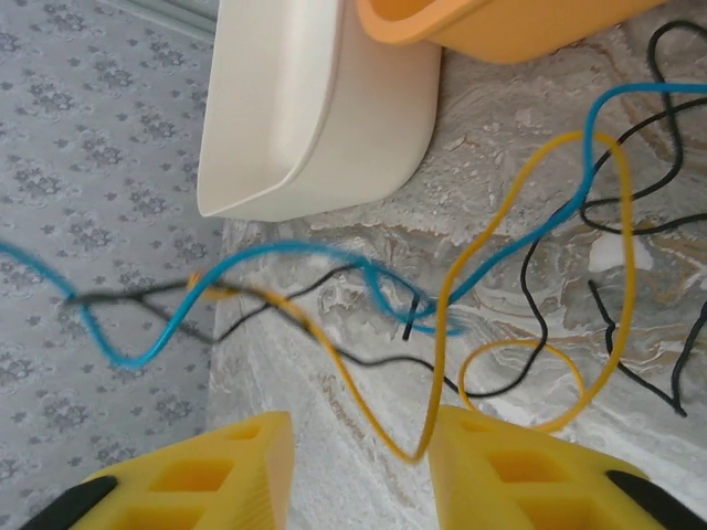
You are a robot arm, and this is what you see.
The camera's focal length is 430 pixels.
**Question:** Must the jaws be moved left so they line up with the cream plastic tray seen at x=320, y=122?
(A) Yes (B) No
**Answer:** (A)

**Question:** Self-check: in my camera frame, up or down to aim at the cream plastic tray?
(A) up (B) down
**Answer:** (A)

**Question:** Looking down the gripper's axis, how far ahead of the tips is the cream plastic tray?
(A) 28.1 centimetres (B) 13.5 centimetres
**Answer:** (B)

